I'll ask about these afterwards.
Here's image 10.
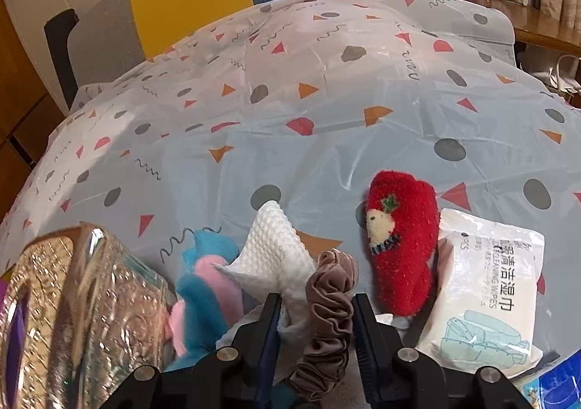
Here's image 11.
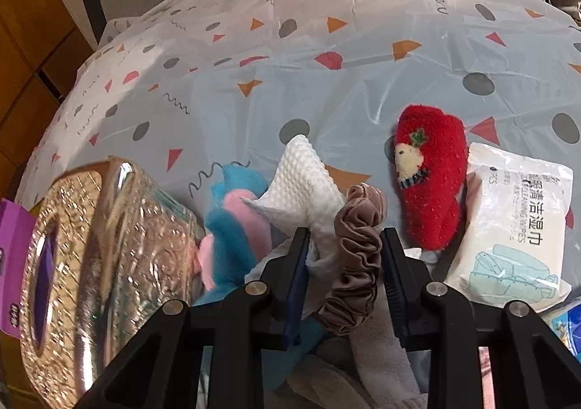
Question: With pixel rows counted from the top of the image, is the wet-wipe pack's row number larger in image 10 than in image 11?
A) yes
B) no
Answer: A

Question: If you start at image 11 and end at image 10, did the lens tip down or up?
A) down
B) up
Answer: B

